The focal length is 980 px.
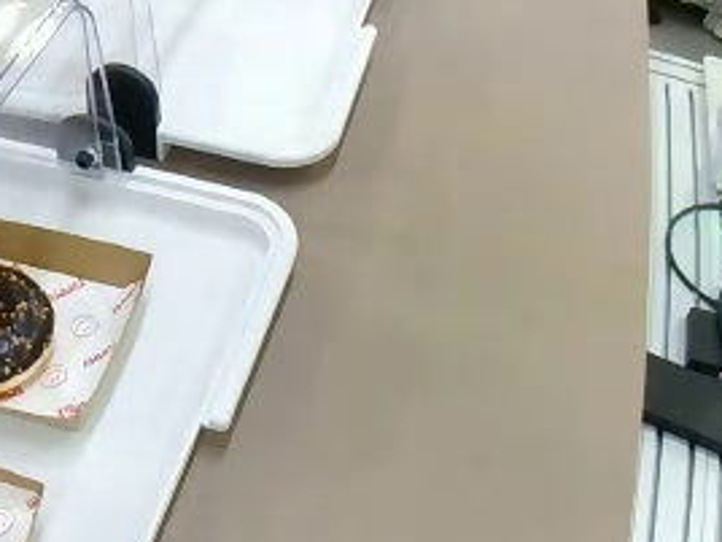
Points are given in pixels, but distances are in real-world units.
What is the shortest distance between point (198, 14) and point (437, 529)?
1.629 feet

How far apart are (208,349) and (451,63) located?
362mm

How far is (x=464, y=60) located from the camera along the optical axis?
2.710 feet

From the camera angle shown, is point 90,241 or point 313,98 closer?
point 90,241

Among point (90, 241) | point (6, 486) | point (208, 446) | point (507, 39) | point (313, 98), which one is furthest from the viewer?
point (507, 39)

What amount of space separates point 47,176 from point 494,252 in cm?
32.0

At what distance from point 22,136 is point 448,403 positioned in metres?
0.36

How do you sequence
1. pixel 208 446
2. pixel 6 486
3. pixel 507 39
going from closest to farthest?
pixel 6 486, pixel 208 446, pixel 507 39

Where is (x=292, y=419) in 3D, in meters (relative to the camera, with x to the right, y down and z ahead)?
(-0.041, 0.089, 0.583)

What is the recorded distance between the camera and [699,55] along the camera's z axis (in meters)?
2.39

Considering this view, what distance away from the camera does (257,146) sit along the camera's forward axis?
0.69 meters

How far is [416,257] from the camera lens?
67.8 cm

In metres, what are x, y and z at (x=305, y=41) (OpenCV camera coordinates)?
(-0.043, -0.194, 0.812)

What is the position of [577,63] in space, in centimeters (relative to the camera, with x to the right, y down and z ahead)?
(19.6, -18.4, 84.7)

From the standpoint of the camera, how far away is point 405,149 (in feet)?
2.44

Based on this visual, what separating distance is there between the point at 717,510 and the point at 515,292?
26.6 centimetres

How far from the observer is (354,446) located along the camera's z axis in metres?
0.58

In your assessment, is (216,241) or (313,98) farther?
(313,98)

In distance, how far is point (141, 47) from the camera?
74.1 cm

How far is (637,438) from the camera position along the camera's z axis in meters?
0.60

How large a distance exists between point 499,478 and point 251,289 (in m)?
0.20

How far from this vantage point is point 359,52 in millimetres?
776

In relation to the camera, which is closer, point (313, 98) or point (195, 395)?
point (195, 395)
